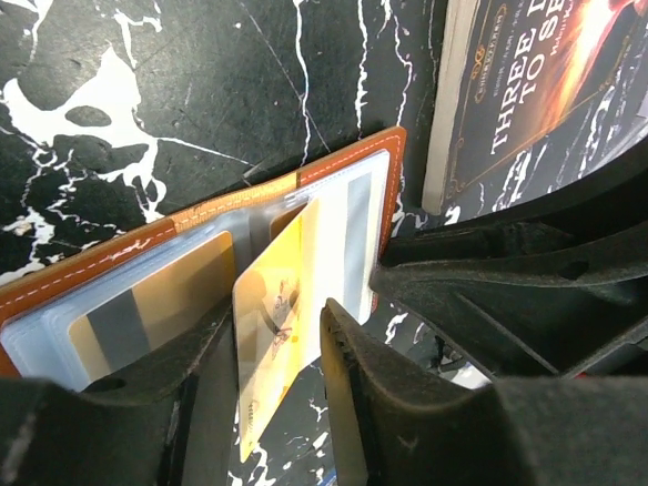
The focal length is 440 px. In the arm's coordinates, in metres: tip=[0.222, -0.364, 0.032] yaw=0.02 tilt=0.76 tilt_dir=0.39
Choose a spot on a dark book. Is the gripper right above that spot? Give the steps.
Dark book: pixel (543, 66)
Going straight down, the gripper lands at: (276, 302)
Gap right in the picture ≈ 0.179 m
Gap up in the picture ≈ 0.050 m
Picture right, in the arm's axes = (cos(yaw), sin(yaw)) = (cos(0.02), sin(0.02)) = (1.000, 0.020)
Picture up, in the arm's axes = (-sin(yaw), cos(yaw)) = (-0.020, 1.000)
Move = gap right × picture right + gap up × picture up = 0.179 × (1.000, 0.020) + 0.050 × (-0.020, 1.000) = (0.178, 0.054) m
Target = tip + move = (0.222, -0.364) + (0.178, 0.054) = (0.400, -0.310) m
Length of the move = √(0.178² + 0.054²) = 0.186 m
Lined up (within 0.02 m)? 0.186 ≥ 0.02, so no
